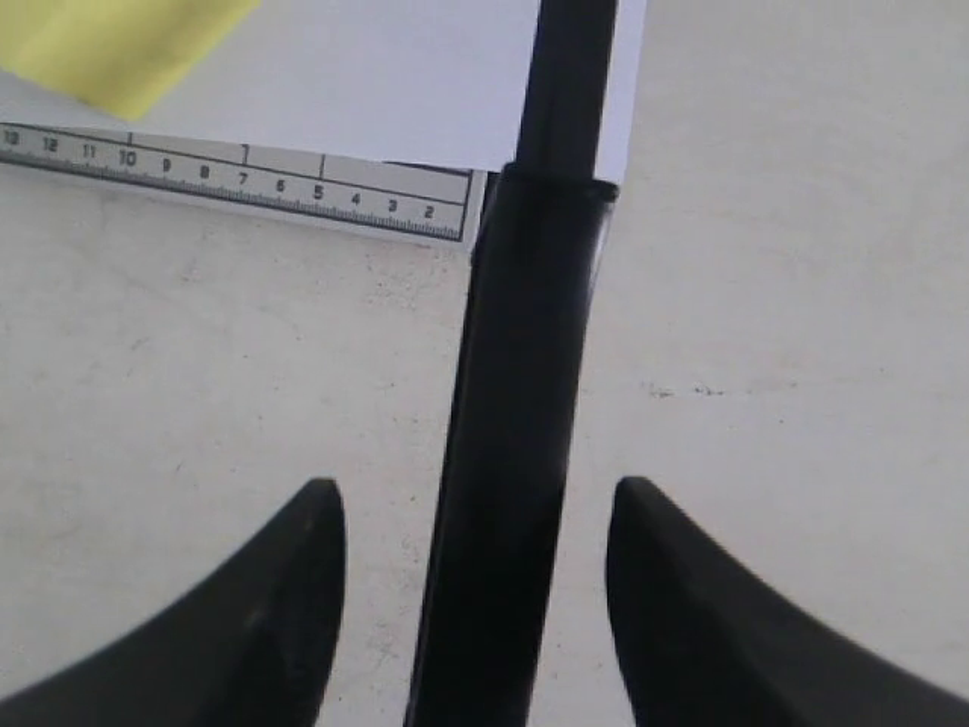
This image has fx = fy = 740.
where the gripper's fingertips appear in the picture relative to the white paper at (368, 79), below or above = below
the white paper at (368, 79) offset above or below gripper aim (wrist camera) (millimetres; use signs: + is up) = 65
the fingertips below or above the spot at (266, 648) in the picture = above
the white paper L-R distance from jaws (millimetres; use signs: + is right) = -29
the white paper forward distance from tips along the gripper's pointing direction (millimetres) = 111
